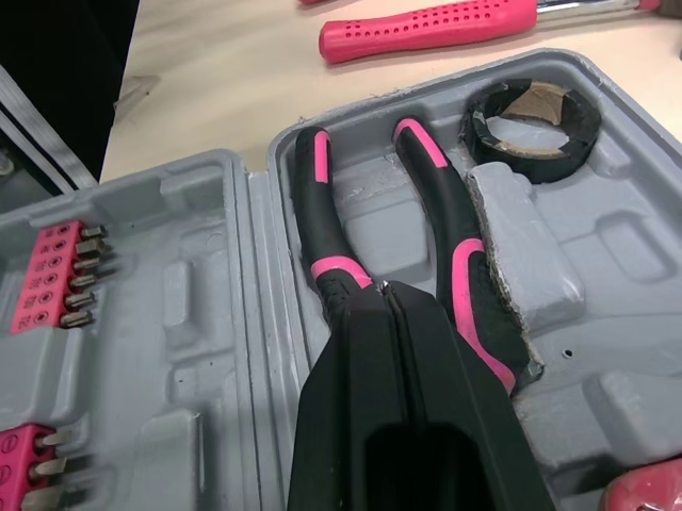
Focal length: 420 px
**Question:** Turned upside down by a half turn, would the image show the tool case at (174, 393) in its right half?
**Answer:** Yes

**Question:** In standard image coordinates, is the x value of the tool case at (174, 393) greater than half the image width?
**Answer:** No

